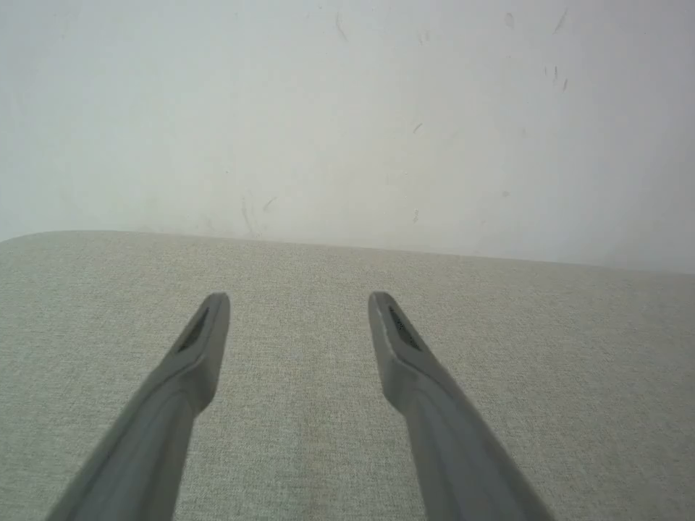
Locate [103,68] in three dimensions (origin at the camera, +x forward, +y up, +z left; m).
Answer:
(0.428, 0.253, 0.320)

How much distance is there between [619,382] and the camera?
268mm

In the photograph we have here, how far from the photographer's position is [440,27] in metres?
0.436

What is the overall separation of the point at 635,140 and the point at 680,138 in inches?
2.65

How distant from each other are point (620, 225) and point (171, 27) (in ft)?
2.366

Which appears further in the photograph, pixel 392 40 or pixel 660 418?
pixel 392 40

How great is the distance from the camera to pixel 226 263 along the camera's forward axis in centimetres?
35.7

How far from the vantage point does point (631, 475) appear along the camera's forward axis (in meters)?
0.206

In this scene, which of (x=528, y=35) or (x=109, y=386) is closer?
(x=109, y=386)

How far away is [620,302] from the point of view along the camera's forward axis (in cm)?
38.0

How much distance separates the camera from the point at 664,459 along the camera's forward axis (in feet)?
0.712

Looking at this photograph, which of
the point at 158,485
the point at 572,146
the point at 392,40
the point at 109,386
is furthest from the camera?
the point at 572,146

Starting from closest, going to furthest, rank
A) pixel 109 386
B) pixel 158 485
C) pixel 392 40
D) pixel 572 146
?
pixel 158 485, pixel 109 386, pixel 392 40, pixel 572 146

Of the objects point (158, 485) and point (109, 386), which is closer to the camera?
point (158, 485)

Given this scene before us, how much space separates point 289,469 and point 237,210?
1.428 ft

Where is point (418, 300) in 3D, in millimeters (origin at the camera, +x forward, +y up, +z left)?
(329, -36, -62)

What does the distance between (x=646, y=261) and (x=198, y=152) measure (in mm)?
760

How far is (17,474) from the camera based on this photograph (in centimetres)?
16.0

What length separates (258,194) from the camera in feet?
1.763

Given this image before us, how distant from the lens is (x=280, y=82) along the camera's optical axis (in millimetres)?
455

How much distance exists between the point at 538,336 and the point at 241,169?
1.388 ft

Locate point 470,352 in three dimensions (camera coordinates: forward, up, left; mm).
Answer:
(274, -68, -89)

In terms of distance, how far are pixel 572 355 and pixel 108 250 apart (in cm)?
44.1
